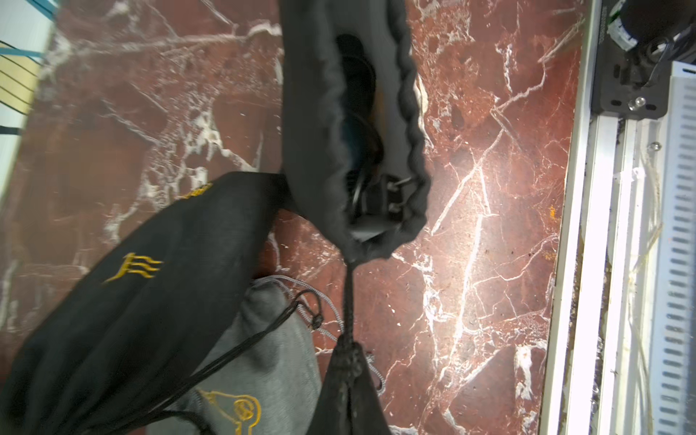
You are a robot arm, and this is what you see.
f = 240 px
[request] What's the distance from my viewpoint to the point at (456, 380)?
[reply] 27.0 cm
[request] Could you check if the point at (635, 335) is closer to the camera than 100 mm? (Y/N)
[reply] N
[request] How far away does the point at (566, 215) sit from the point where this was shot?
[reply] 27.7 cm
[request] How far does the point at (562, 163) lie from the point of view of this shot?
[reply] 28.3 cm
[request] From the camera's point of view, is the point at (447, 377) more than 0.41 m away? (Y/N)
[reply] N
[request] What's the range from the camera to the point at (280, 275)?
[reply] 27.6 cm
